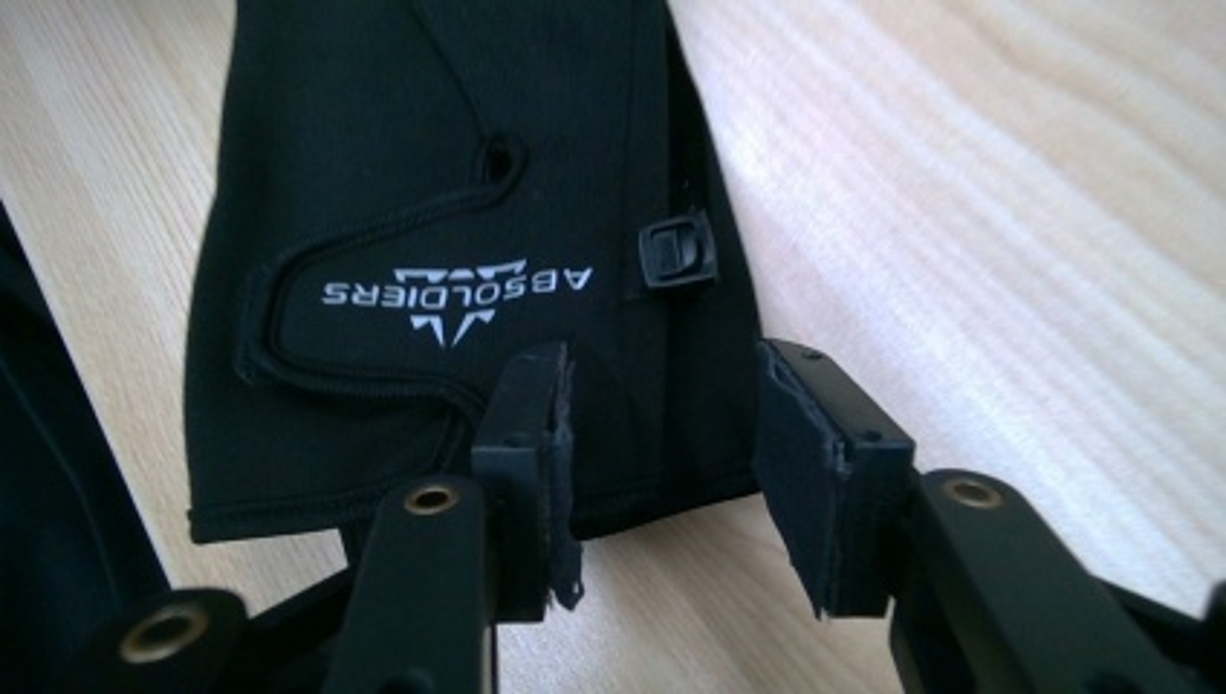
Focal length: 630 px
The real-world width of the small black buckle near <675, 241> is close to 0.012 m.
